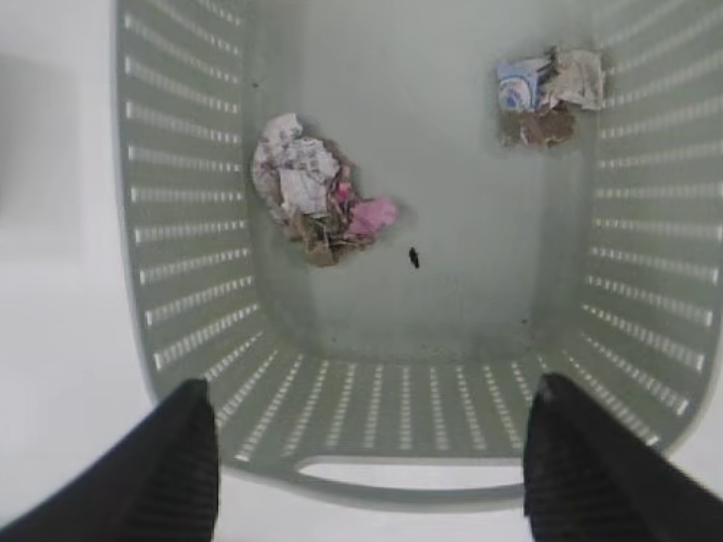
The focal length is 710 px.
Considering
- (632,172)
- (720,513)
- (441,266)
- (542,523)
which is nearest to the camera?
(720,513)

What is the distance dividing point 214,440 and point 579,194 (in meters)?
0.192

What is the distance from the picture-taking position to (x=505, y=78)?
256 mm

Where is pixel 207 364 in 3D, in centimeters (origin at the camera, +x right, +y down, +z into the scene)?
(-4.7, 2.9, 21.8)

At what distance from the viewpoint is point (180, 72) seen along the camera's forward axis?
223 mm

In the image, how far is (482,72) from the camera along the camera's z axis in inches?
10.51

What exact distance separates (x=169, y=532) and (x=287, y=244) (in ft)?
0.605

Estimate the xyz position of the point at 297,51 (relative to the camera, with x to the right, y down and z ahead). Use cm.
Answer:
(-2.5, -8.4, 27.1)

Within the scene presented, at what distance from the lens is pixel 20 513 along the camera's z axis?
0.293 metres

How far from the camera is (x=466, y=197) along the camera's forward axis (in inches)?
10.64

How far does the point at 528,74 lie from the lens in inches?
9.79

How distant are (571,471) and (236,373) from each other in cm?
15.2

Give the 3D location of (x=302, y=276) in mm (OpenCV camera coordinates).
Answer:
(-23, 2, 276)

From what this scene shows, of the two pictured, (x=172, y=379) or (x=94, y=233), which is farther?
(x=94, y=233)

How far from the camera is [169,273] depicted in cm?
20.7

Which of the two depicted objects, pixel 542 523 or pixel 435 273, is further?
pixel 435 273

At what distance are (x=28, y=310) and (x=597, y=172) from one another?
0.227 meters

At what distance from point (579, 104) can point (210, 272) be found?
0.141m

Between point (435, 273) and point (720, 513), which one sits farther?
point (435, 273)

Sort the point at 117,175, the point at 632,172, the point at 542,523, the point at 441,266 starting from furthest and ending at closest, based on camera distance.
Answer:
the point at 441,266
the point at 632,172
the point at 117,175
the point at 542,523

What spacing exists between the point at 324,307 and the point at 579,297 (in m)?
0.097

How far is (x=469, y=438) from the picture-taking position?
214mm

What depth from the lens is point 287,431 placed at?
0.214 m
